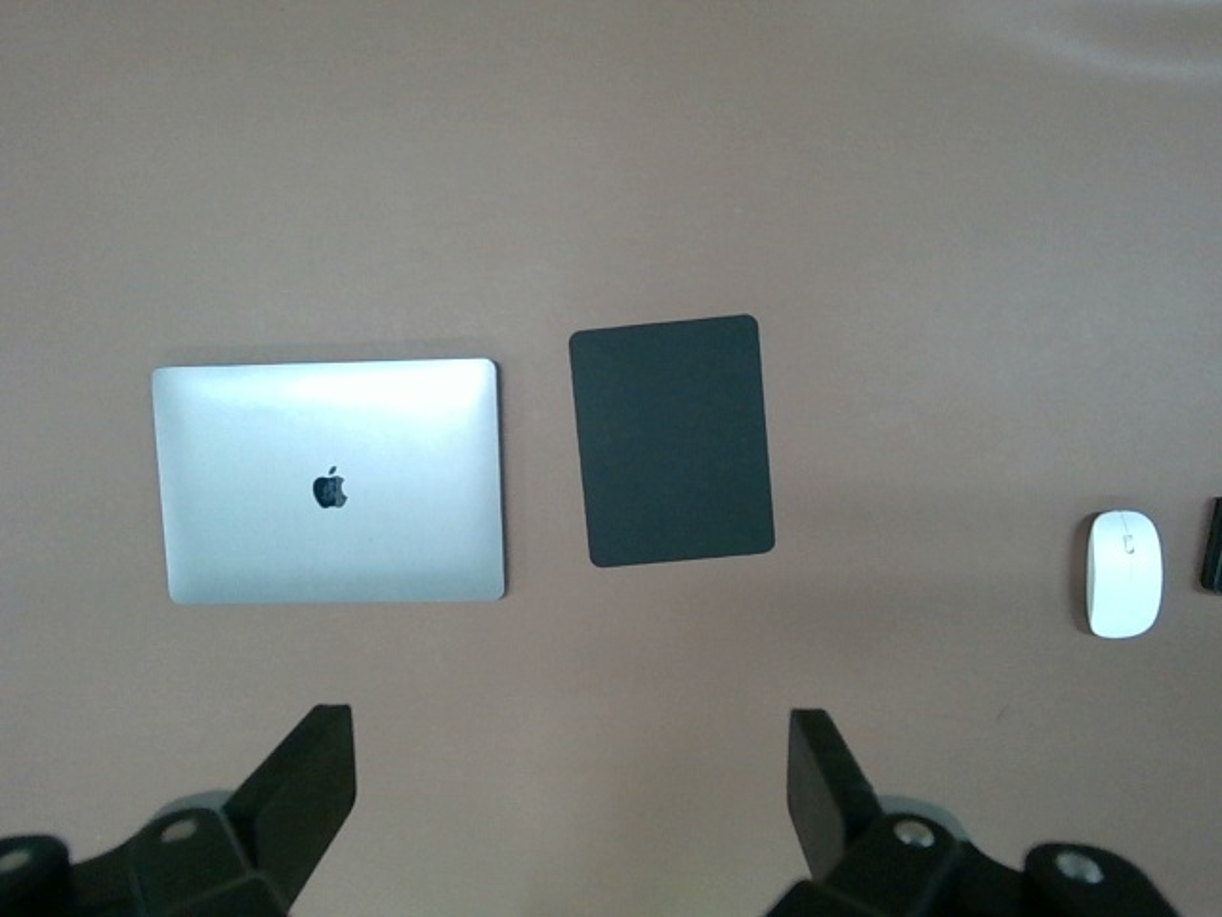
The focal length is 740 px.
Q1. At which pixel can you see the mouse, and how far away, in inches?
A1. (1125, 572), 24.8 inches

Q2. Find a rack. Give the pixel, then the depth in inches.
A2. I can't find the rack in this picture.

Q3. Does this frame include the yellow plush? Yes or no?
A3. no

Q4. Give a pixel on the table, and its distance along the optical axis in inches.
A4. (569, 765), 26.6 inches

